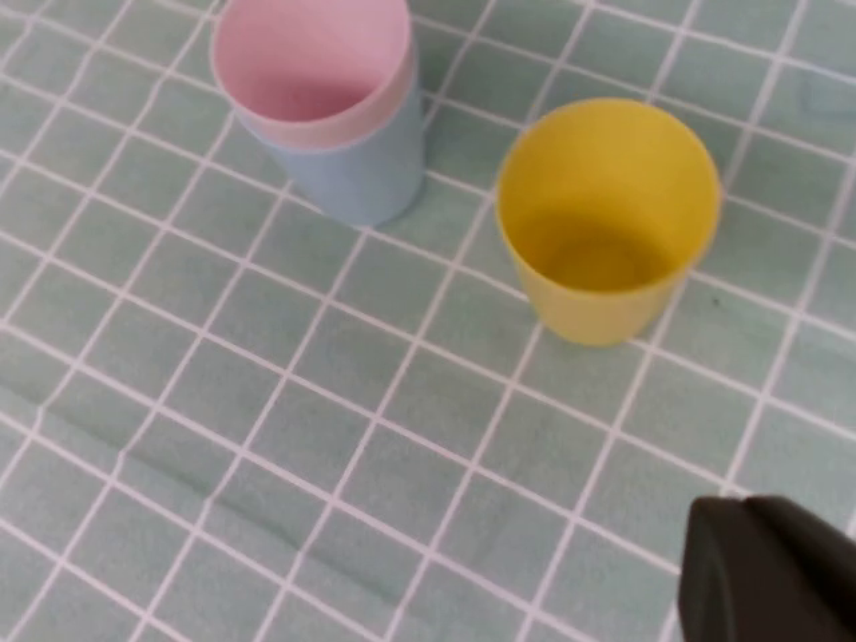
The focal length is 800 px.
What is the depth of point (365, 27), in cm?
33.6
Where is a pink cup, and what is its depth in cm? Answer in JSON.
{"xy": [313, 59], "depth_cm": 35.4}
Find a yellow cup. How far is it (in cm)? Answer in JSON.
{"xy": [609, 213], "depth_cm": 35.7}
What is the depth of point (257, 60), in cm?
33.6
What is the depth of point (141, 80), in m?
0.447
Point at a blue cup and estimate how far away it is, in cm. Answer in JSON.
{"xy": [355, 169], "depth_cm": 33.7}
